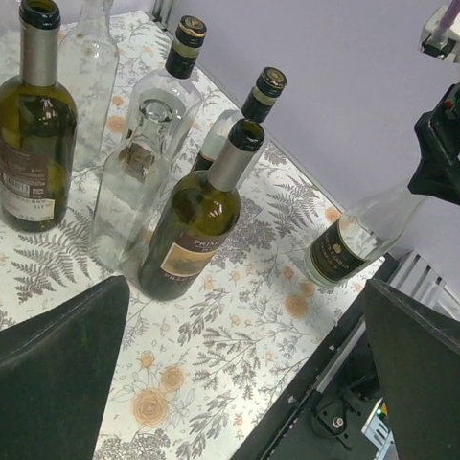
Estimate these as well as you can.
If the camera were centred on the wine bottle at (34, 107) and should pan to centre the dark bottle at (272, 80), which pan direction would be an error, right or left?
[A] left [B] right

[A]

A vertical line starts at the photo's centre and slides sideways. To cross the wine bottle at (34, 107) before reaching a side edge, which way should it slide, right or left?
[A] left [B] right

[A]

